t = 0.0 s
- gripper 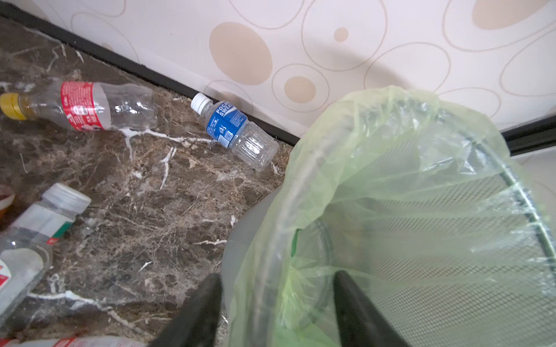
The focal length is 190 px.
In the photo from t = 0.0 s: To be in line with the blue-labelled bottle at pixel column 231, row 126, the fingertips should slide 7.1 centimeters to the left.
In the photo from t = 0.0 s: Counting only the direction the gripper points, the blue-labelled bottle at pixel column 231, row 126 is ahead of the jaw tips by 25.3 centimeters.
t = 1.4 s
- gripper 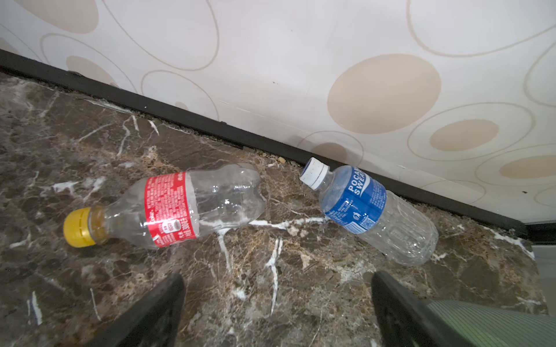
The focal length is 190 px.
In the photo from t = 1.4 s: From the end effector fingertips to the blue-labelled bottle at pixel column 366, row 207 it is 14.4 centimeters.
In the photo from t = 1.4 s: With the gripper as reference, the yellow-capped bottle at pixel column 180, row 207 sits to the left.
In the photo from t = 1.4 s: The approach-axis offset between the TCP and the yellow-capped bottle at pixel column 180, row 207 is 6.9 centimeters.
